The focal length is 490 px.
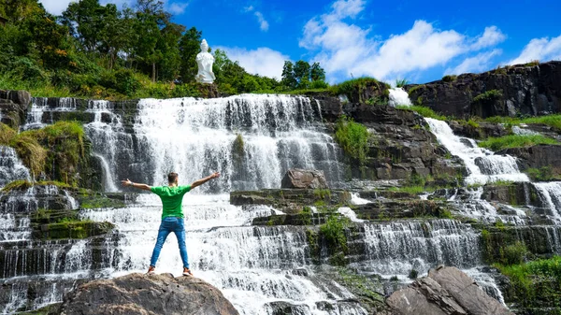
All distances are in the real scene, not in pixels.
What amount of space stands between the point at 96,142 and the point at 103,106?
10.8 feet

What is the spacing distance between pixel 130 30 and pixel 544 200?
29030 millimetres

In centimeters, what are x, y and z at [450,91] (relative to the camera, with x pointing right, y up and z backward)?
(1127, 441, -3222)

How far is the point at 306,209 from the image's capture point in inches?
556

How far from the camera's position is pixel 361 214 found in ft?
46.1

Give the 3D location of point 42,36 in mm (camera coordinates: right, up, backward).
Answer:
(-13323, 6753, -27172)

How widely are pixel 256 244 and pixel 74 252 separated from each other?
13.5 feet

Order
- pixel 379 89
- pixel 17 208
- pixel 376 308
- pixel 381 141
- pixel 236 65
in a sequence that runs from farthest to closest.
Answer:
pixel 236 65
pixel 379 89
pixel 381 141
pixel 17 208
pixel 376 308

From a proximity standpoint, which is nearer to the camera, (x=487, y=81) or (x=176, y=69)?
(x=487, y=81)

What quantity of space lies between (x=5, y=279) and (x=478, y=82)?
29.8 meters

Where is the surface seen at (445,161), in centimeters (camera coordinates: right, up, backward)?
(741, -17, -2180)

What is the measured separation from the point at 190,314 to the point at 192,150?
14711 mm

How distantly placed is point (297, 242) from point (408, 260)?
2991 millimetres

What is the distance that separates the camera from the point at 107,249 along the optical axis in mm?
10953

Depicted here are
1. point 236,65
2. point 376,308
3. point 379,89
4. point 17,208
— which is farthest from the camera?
point 236,65

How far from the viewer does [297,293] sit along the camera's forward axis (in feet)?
33.1

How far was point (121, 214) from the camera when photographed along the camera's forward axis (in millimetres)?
12953

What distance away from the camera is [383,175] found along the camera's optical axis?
2128cm

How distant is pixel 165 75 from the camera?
3703 cm

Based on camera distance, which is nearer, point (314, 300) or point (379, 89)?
point (314, 300)

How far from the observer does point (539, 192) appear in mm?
16438

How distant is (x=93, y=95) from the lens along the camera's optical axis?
2631 centimetres

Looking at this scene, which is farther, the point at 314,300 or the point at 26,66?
the point at 26,66
